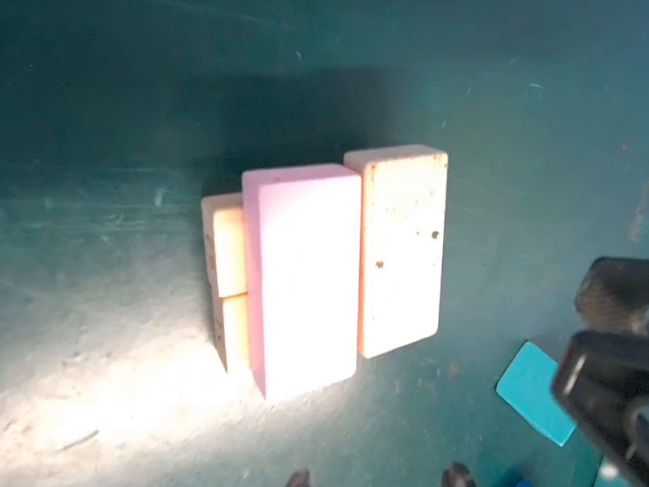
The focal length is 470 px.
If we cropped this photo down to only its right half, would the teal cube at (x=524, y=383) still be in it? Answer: yes
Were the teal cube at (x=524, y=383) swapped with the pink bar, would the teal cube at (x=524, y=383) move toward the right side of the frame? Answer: no
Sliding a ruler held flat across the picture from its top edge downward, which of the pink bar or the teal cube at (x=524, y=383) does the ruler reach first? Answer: the pink bar
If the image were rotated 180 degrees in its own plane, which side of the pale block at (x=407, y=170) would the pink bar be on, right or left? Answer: right
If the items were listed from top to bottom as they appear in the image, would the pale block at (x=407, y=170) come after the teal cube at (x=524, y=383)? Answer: no
